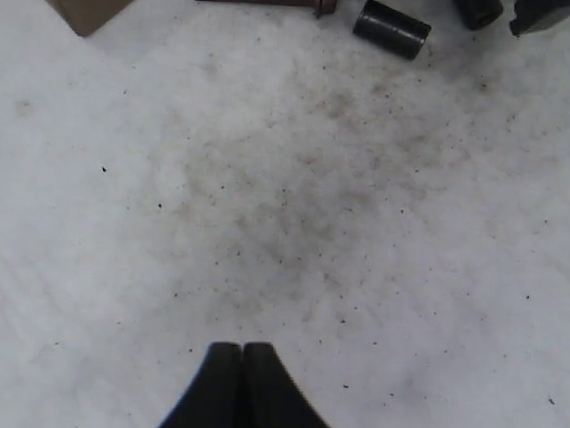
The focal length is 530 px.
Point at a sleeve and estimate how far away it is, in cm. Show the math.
Pixel: (391, 29)
Edge pixels: (360, 15), (423, 44)
Apparent size = √((423 − 360)² + (44 − 15)²) = 69 px
Physical size ≈ 3.3 cm
Distance = focal length × physical size / apparent size = 530 × 3.3 / 69 = 25.3 cm
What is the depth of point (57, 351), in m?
0.253
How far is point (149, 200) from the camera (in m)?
0.263
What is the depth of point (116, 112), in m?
0.272
